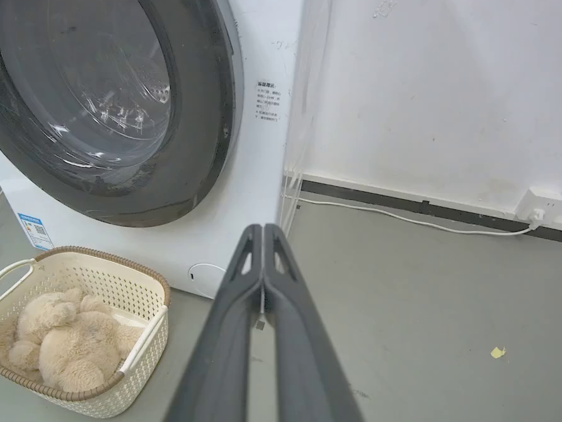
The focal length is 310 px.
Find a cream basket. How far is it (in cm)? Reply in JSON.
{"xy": [132, 288], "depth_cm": 60.7}
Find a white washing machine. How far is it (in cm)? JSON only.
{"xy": [138, 93], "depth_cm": 48.0}
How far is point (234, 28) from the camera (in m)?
0.342
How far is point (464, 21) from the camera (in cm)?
68.6
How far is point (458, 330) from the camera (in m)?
0.671
